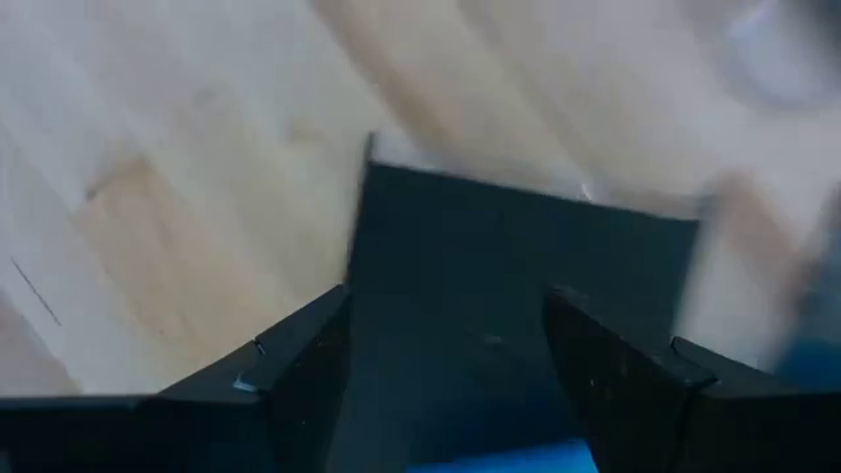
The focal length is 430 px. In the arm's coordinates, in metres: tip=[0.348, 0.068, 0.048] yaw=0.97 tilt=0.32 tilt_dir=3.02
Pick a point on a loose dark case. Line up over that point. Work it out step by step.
Loose dark case: pixel (514, 263)
Spot straight below the gripper: (468, 277)
Error right in the picture ≈ 0.016 m
Error up in the picture ≈ 0.005 m
Picture right, in the arm's axes = (cos(yaw), sin(yaw)) = (cos(0.97), sin(0.97)) = (0.565, 0.825)
Picture up, in the arm's axes = (-sin(yaw), cos(yaw)) = (-0.825, 0.565)
Move = error right * picture right + error up * picture up = 0.016 * (0.565, 0.825) + 0.005 * (-0.825, 0.565) = (0.005, 0.016) m
New position = tip + move = (0.348, 0.068) + (0.005, 0.016) = (0.353, 0.084) m
Distance to move = sqrt(0.005^2 + 0.016^2) = 0.017 m
Lined up before moving (within 0.02 m)? 0.017 < 0.02, so yes
